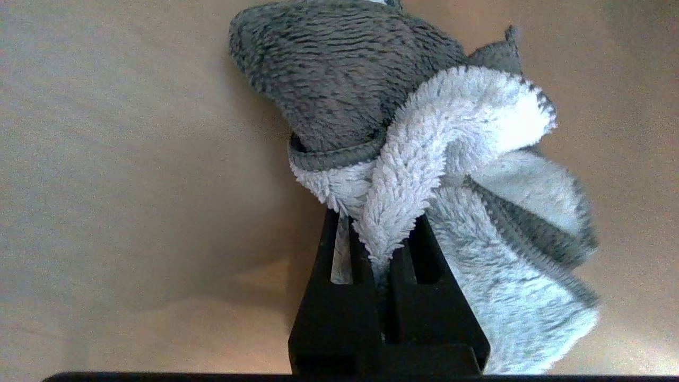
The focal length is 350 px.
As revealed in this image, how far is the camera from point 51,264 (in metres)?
0.100

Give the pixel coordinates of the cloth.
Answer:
(414, 158)

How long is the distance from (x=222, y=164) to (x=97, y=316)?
0.060 m

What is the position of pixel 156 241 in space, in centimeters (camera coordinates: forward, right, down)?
(11.0, -5.9, 1.5)

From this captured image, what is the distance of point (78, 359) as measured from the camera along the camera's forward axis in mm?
103

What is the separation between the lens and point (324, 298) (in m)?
0.080

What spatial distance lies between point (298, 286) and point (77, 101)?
9.2cm

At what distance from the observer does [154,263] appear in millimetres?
110

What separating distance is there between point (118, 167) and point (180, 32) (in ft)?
0.157

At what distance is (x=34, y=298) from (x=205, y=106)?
7.6cm

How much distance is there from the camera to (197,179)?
11.5cm

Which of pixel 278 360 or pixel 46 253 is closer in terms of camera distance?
pixel 46 253

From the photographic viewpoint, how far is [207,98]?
11.5 centimetres

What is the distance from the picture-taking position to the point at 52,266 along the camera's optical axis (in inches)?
3.94

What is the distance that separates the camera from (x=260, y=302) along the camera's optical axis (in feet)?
0.403

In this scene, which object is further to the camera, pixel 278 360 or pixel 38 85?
pixel 278 360

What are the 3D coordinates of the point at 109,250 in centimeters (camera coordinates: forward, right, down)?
(10.5, -7.1, 1.7)
